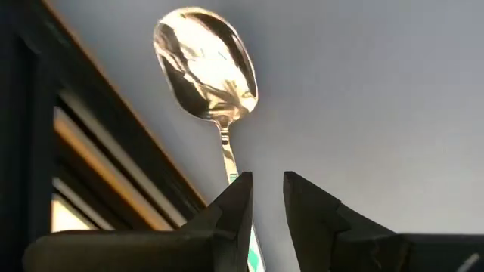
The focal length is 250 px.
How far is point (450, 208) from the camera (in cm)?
11.9
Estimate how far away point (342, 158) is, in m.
0.109
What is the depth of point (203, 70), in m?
0.091
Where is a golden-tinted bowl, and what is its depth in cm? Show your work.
Position in the image: (206, 64)
Edges: (169, 83), (244, 47)
Apparent size = sqrt((244 - 169)**2 + (83 - 47)**2) = 83 px
Physical size ~ 3.2 cm
Depth = focal length * physical size / apparent size = 250 * 3.2 / 83 = 9.6 cm
